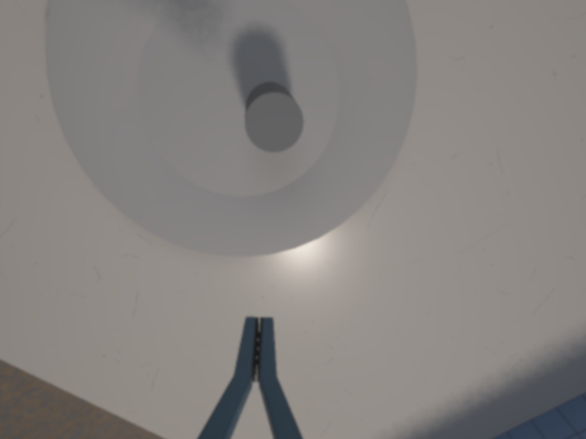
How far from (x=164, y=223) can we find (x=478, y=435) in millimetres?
560

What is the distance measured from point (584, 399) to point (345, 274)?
430mm

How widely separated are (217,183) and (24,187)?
16.0 centimetres

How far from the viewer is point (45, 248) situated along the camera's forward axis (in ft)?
1.021

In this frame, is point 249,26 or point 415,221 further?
point 415,221

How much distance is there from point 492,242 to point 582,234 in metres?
0.095

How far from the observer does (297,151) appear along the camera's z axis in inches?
11.50

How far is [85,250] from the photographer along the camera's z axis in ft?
1.040

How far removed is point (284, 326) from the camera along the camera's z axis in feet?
1.273

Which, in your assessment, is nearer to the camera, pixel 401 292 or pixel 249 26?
pixel 249 26

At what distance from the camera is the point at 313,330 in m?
0.395

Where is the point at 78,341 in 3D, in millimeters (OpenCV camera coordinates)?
(-232, 132, 366)

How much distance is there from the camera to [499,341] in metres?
0.437

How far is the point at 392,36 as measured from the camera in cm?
25.2

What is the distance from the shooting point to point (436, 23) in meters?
0.264

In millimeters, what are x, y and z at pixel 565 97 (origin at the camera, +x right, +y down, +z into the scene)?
(225, -101, 301)
